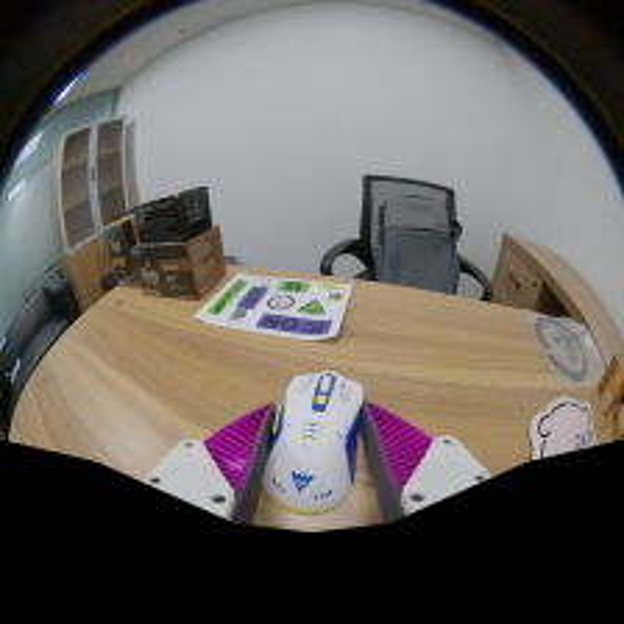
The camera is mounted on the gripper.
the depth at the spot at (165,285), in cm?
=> 35.1 centimeters
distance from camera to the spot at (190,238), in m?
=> 0.313 meters
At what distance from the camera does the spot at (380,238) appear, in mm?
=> 878 millimeters
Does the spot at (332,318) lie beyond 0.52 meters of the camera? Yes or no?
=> no
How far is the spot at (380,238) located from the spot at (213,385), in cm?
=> 82.7 centimeters
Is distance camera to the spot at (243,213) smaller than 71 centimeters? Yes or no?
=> no
